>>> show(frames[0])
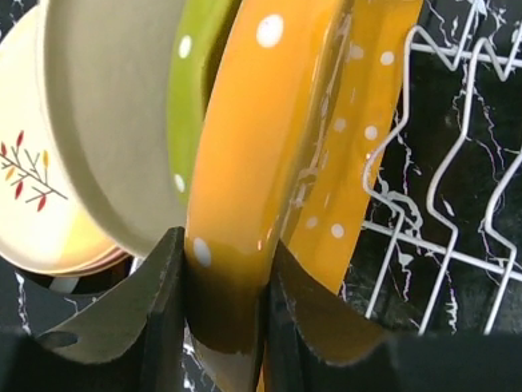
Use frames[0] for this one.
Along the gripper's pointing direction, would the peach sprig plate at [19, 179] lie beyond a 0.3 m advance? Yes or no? no
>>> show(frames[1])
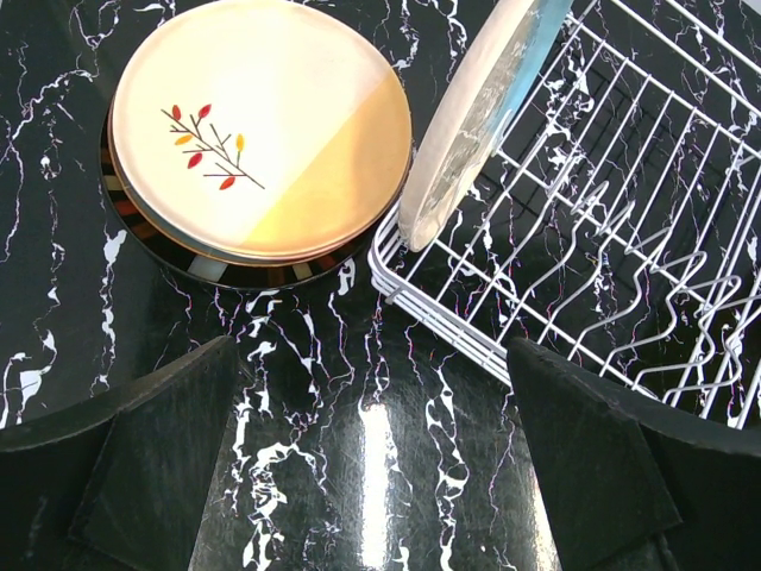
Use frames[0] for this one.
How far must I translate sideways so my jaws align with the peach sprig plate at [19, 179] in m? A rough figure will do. left: 0.16
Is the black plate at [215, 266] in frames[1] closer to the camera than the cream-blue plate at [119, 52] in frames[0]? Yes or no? no
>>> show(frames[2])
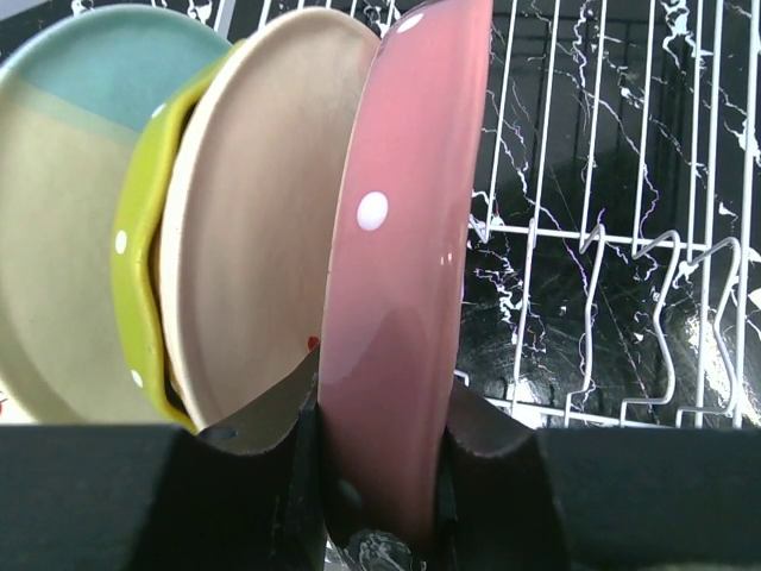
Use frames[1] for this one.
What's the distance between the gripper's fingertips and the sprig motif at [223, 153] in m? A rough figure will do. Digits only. 0.23
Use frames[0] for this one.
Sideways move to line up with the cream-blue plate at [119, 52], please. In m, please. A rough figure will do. left: 0.04
